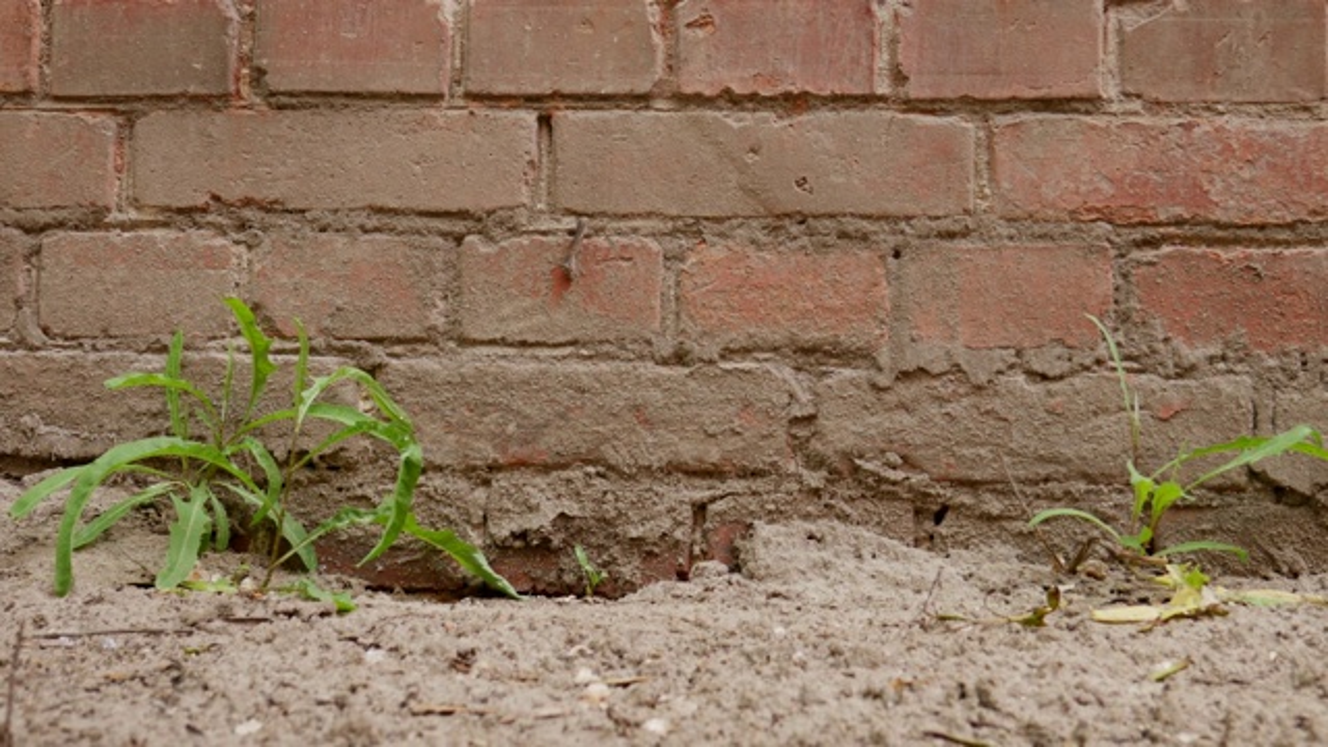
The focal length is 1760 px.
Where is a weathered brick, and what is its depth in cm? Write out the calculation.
Location: (1026, 426)
Edges: (818, 426), (1250, 422)
Span in pixels = sqrt((1250 - 818)^2 + (426 - 422)^2) = 432 px
Actual span: about 24.4 cm
Distance from the camera = focal length * actual span / span in pixels = 1760 * 24.4 / 432 = 99.4 cm
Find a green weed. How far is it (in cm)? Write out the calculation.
Location: (247, 465)
Edges: (11, 507), (422, 461)
Span in pixels = sqrt((422 - 11)^2 + (507 - 461)^2) = 414 px
Actual span: about 22.7 cm
Distance from the camera = focal length * actual span / span in pixels = 1760 * 22.7 / 414 = 96.5 cm
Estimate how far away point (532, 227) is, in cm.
101.2
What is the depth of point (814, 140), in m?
1.007
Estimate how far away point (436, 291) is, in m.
1.012
